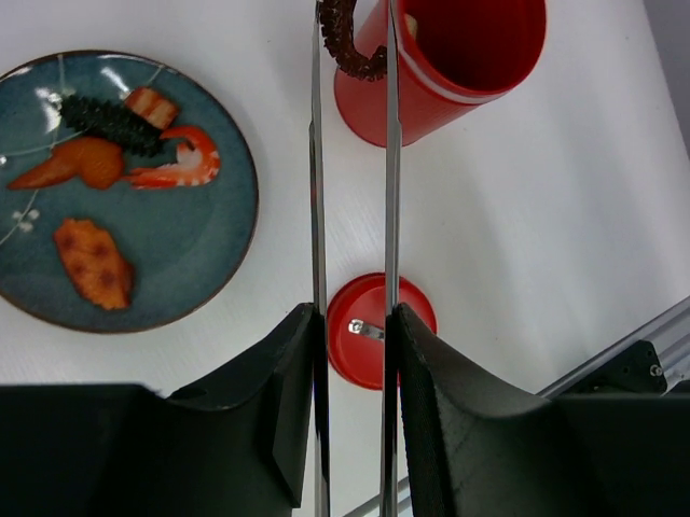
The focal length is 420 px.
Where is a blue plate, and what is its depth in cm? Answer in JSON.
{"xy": [183, 236], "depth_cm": 34.4}
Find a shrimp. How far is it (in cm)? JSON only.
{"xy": [197, 166], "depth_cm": 33.3}
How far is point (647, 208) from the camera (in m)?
0.49
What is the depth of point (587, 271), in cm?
47.2
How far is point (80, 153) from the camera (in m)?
0.31
